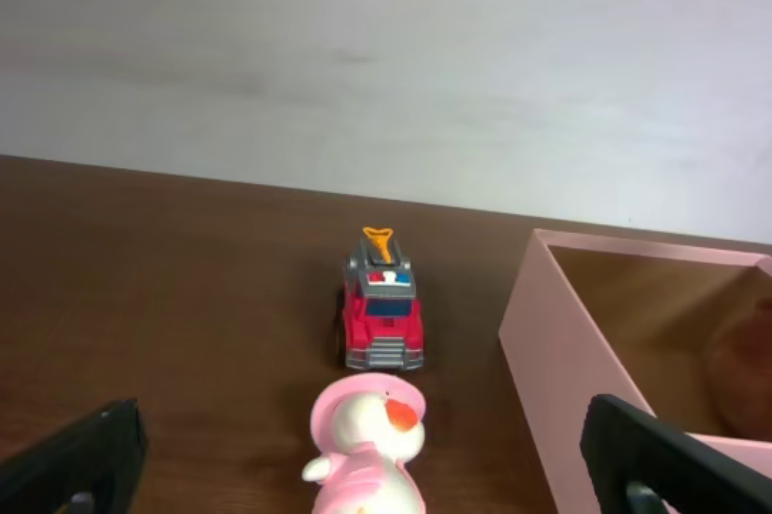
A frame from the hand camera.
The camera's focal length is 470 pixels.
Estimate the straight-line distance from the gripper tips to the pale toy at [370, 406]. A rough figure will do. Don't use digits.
Sixteen centimetres.

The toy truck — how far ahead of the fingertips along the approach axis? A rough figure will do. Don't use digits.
Twenty centimetres.

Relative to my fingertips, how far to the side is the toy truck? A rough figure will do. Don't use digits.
One centimetre to the right.

